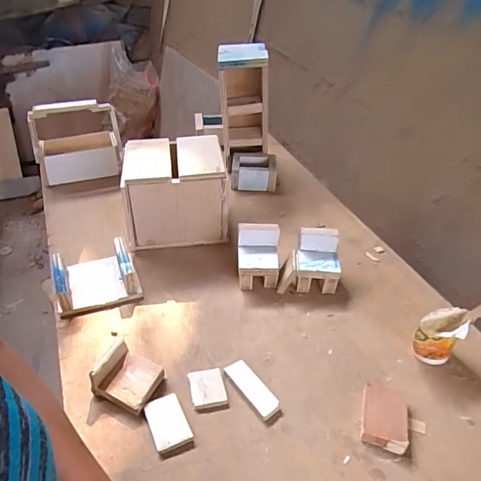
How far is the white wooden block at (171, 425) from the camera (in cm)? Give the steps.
Edge pixels: (156, 399), (178, 451)
Actual size ≈ 6.3 cm
Size in the image = √((178 − 156)² + (451 − 399)²) = 56 px
Focal length ≈ 440 px
Depth = focal length × actual size ÷ size in the image = 440 × 6.3 ÷ 56 = 49.5 cm
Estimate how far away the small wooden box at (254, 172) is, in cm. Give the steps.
Edge pixels: (231, 172), (276, 172)
Actual size ≈ 9.1 cm
Size in the image = 276 − 231 = 45 px
Depth = focal length × actual size ÷ size in the image = 440 × 9.1 ÷ 45 = 89.0 cm
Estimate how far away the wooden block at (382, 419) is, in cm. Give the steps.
Edge pixels: (384, 385), (385, 450)
Actual size ≈ 7.0 cm
Size in the image = √((385 − 384)² + (450 − 385)²) = 65 px
Depth = focal length × actual size ÷ size in the image = 440 × 7.0 ÷ 65 = 47.4 cm
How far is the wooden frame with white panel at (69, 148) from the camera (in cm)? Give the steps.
Edge pixels: (32, 146), (119, 132)
Actual size ≈ 17.8 cm
Size in the image = √((119 − 32)² + (146 − 132)²) = 88 px
Depth = focal length × actual size ÷ size in the image = 440 × 17.8 ÷ 88 = 89.0 cm
